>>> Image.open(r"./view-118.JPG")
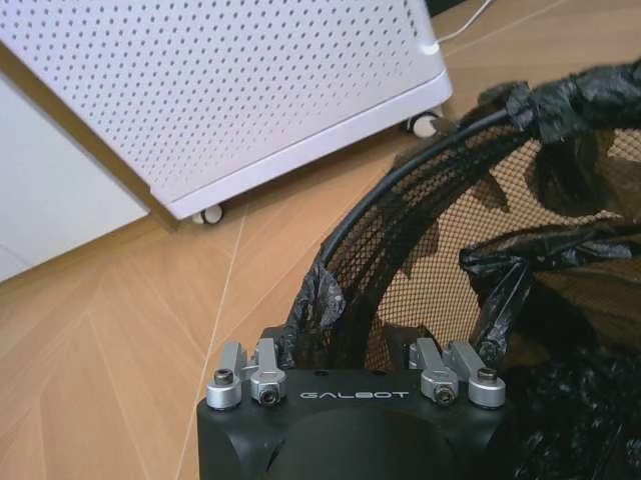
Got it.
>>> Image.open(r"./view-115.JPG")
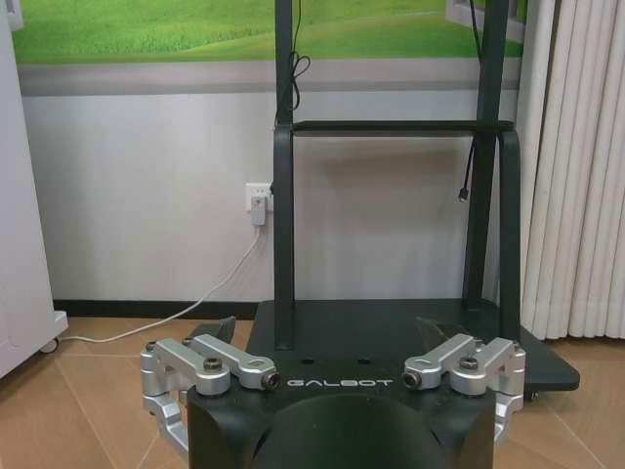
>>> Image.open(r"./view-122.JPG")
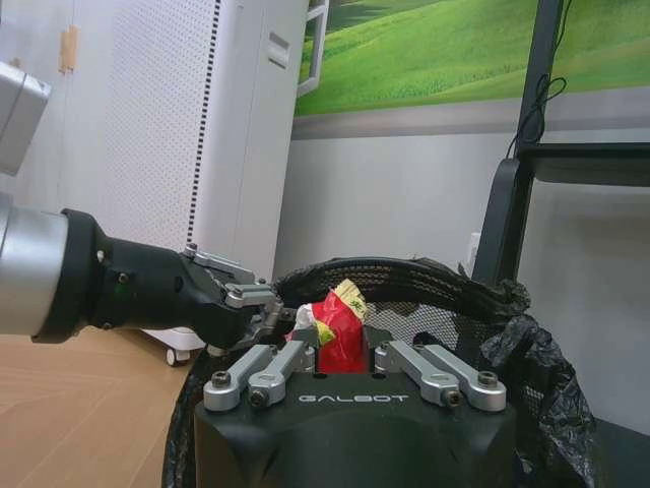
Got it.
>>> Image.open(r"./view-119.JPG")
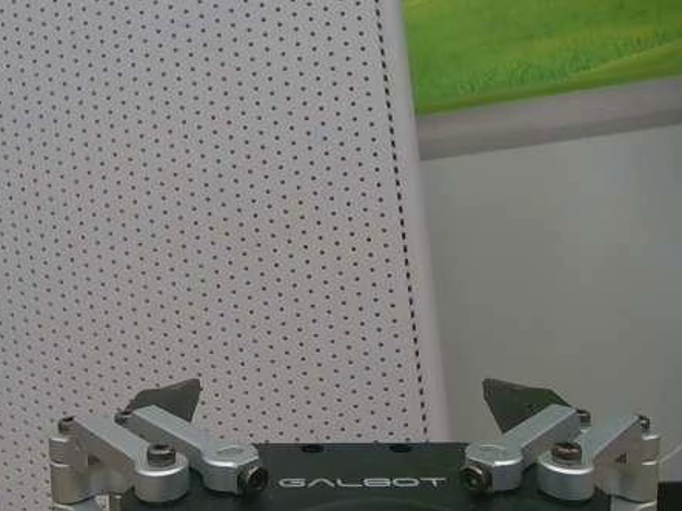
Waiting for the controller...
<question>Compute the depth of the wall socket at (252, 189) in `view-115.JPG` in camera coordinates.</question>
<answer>1137 mm.</answer>
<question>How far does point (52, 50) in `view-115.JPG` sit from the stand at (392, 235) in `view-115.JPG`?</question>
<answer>1117 mm.</answer>
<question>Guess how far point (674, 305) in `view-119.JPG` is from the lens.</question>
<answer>1099 mm.</answer>
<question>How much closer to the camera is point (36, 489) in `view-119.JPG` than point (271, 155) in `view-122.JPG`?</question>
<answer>388 mm.</answer>
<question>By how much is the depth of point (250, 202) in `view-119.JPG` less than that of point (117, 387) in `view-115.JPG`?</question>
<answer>223 mm.</answer>
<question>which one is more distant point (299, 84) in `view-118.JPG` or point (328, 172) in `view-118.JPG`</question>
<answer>Point (328, 172) in `view-118.JPG`.</answer>
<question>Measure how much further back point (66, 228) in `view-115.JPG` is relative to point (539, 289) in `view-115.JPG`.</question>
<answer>165 mm.</answer>
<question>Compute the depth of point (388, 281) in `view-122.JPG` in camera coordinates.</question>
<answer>291 mm.</answer>
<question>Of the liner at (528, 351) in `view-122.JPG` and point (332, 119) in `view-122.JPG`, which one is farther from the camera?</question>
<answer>Point (332, 119) in `view-122.JPG`.</answer>
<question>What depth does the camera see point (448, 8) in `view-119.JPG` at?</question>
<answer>1125 mm.</answer>
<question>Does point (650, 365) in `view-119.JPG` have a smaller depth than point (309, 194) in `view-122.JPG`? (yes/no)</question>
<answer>Yes.</answer>
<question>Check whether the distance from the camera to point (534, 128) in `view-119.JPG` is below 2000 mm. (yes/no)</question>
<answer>Yes.</answer>
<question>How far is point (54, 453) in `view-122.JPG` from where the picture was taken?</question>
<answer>617 mm.</answer>
